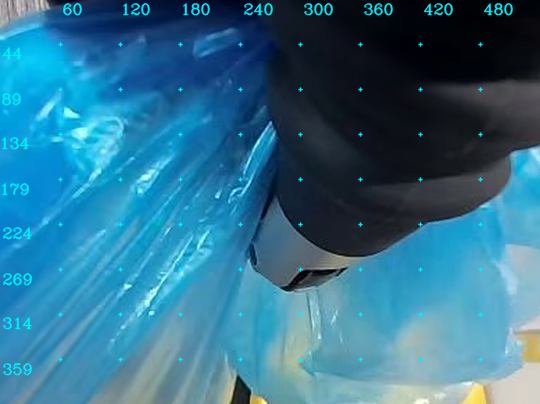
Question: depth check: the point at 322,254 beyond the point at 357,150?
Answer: Yes

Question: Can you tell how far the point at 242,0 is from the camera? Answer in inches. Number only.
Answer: 3

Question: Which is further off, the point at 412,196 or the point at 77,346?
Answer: point at 77,346

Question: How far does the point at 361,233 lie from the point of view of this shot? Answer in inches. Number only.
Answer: 3

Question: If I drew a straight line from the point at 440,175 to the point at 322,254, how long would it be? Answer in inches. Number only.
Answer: 1

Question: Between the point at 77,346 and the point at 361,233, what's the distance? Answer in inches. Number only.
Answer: 3

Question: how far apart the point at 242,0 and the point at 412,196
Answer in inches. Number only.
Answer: 2

